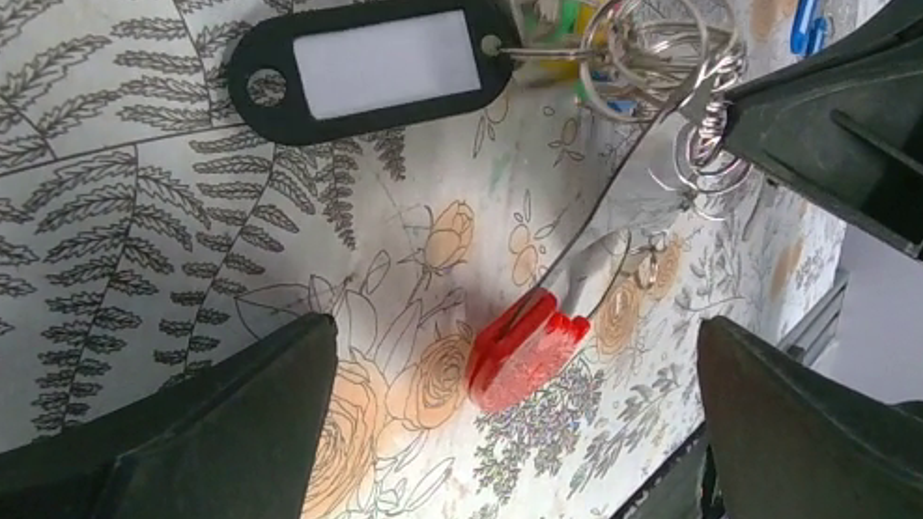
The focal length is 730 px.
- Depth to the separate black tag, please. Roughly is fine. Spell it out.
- one hundred twenty-eight millimetres
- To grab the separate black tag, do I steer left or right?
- left
